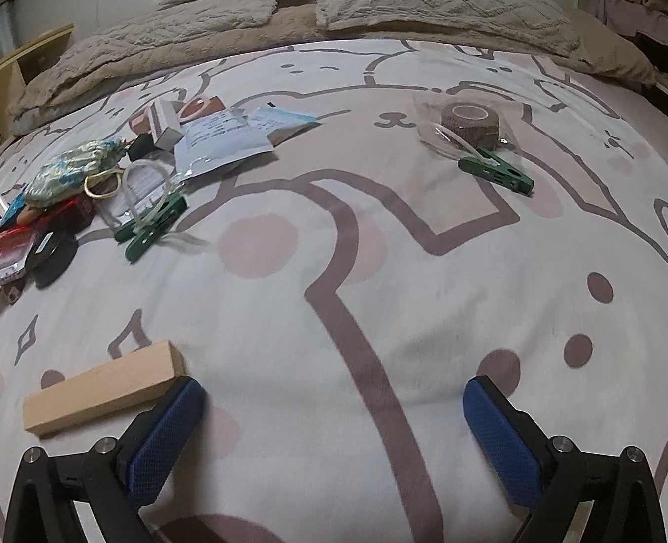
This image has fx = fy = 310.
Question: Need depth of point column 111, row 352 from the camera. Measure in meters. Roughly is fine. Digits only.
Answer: 0.11

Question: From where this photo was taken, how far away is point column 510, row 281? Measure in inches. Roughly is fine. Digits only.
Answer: 5

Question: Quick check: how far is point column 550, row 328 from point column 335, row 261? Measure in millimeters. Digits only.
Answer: 102

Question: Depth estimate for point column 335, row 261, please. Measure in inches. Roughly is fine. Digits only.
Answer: 5

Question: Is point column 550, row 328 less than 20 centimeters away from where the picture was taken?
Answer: Yes.

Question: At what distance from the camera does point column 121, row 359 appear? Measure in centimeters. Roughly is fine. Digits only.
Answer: 10

